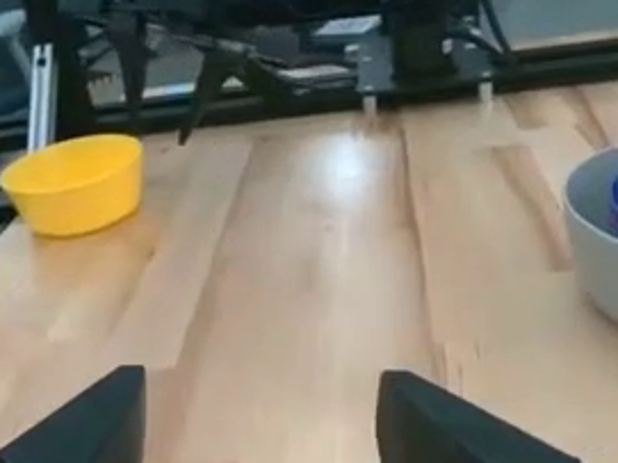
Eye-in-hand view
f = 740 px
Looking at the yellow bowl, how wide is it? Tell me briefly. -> My estimate is 0.103 m.
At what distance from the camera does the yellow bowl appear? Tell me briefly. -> Approximately 0.579 m.
